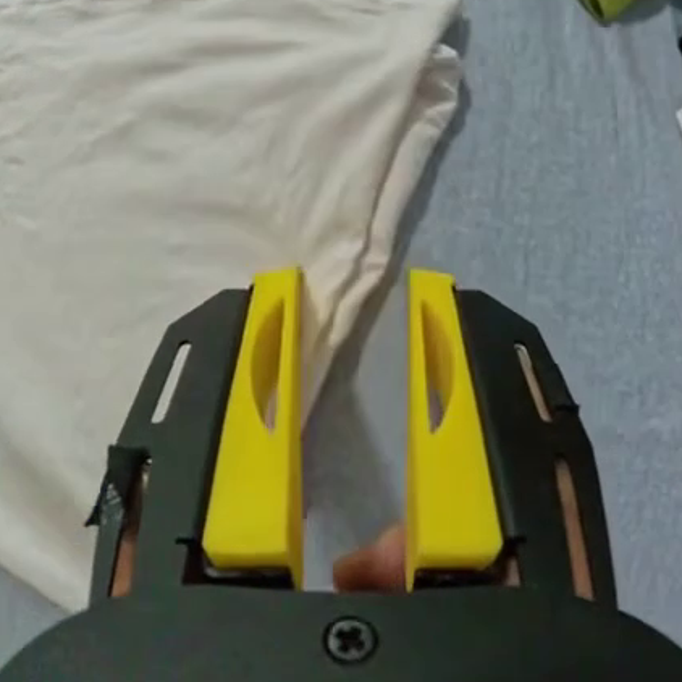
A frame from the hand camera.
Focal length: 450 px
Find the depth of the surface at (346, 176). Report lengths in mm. 173 millimeters.
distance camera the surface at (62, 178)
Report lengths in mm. 202 millimeters.
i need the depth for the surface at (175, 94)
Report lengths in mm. 193 millimeters.
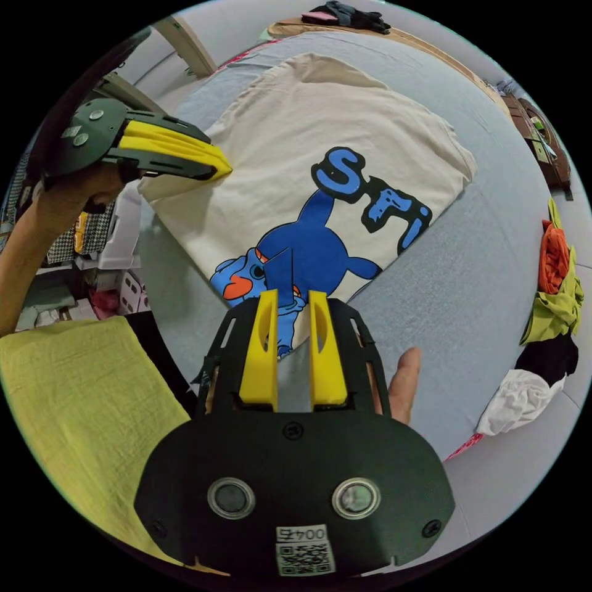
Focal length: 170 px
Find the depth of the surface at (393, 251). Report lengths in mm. 150 millimeters.
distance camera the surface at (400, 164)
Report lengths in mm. 130 millimeters.
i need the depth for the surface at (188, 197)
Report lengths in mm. 145 millimeters.
